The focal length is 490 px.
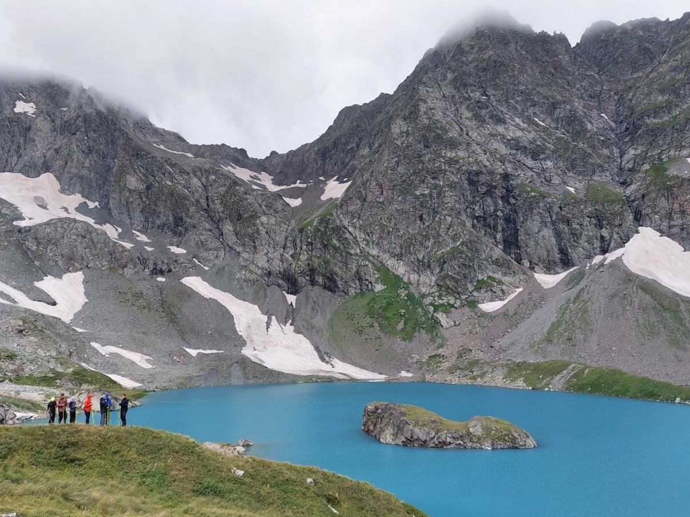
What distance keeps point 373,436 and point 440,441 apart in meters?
8.77

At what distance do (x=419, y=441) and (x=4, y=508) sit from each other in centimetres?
4805

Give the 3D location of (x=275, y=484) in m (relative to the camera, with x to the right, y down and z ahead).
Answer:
(-3.65, 11.86, 25.70)

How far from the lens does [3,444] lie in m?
20.8

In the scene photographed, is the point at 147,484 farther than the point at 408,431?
No

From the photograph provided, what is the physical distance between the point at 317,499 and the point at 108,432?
1119 centimetres

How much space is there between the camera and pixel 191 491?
22215 mm

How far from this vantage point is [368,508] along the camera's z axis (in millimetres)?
27438

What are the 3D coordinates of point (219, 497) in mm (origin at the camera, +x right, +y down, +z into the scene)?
(-5817, 11074, 22542)

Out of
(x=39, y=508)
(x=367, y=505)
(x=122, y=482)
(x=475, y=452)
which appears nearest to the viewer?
(x=39, y=508)

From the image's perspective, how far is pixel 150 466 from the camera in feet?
74.8

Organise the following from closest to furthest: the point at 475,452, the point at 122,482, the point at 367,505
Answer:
the point at 122,482 → the point at 367,505 → the point at 475,452

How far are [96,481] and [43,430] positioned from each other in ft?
14.7

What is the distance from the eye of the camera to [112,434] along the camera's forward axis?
2388 centimetres

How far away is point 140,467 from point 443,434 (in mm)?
42008

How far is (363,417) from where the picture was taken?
2591 inches

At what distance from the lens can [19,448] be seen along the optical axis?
2099 centimetres

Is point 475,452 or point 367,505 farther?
point 475,452

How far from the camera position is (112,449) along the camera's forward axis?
23025mm

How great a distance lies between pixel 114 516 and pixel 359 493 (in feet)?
49.4

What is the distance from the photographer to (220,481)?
23720 mm

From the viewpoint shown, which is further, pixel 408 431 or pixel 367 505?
pixel 408 431

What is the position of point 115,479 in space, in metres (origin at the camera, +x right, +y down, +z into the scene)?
(-10.08, 9.76, 21.18)
